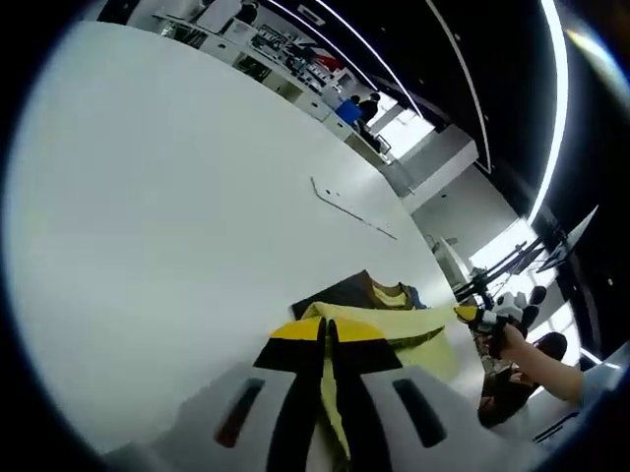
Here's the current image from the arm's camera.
how far away is pixel column 400, row 119 from the camera in this shot
[A] 3.30 m
[B] 5.38 m
[B]
Tell which is farther away: pixel column 223, row 117 or pixel column 460, row 161.
[A] pixel column 223, row 117
[B] pixel column 460, row 161
[B]
What distance is there between pixel column 400, row 119 and pixel column 223, row 117?
[A] 13.93 m
[B] 1.42 m
[C] 3.04 m
[D] 6.51 m
[D]
What is the range offset of pixel column 460, row 78 behind pixel column 366, row 236?
[A] 1.77 m
[B] 0.84 m
[C] 3.72 m
[D] 0.40 m
[A]
